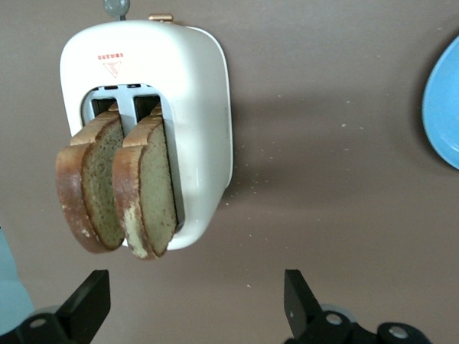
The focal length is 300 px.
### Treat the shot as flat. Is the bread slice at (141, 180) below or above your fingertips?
above

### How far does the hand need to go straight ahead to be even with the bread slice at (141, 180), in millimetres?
43 millimetres

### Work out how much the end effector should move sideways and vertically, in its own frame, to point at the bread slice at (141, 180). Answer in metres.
left 0.041 metres and up 0.047 metres

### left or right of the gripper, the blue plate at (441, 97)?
right

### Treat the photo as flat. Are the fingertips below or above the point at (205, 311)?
above

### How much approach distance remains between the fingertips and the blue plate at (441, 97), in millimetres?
184 millimetres

